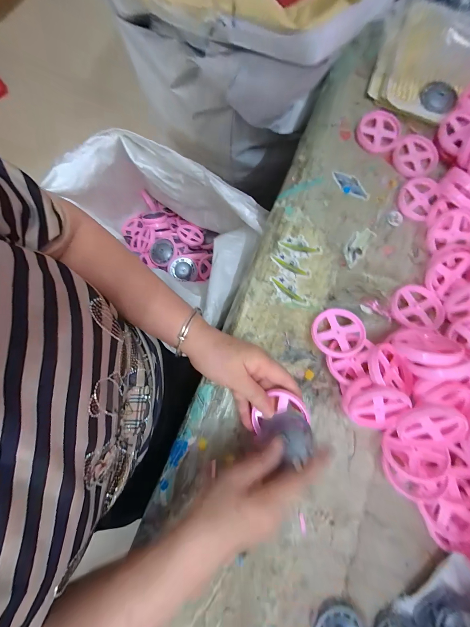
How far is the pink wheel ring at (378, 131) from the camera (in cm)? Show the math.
Edges: (355, 131), (401, 131)
Actual size ≈ 7.0 cm
Apparent size = 401 − 355 = 46 px
Focal length ≈ 250 px
Distance from the camera = focal length × actual size ÷ apparent size = 250 × 7.0 ÷ 46 = 38.0 cm
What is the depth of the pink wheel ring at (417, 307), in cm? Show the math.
Edges: (389, 307), (443, 307)
Actual size ≈ 7.0 cm
Apparent size = 443 − 389 = 54 px
Distance from the camera = focal length × actual size ÷ apparent size = 250 × 7.0 ÷ 54 = 32.4 cm
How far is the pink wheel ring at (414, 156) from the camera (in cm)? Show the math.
Edges: (390, 156), (438, 156)
Actual size ≈ 7.3 cm
Apparent size = 438 − 390 = 48 px
Distance from the camera = focal length × actual size ÷ apparent size = 250 × 7.3 ÷ 48 = 38.0 cm
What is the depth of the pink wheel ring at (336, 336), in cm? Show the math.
Edges: (311, 333), (366, 333)
Actual size ≈ 7.2 cm
Apparent size = 366 − 311 = 55 px
Distance from the camera = focal length × actual size ÷ apparent size = 250 × 7.2 ÷ 55 = 32.7 cm
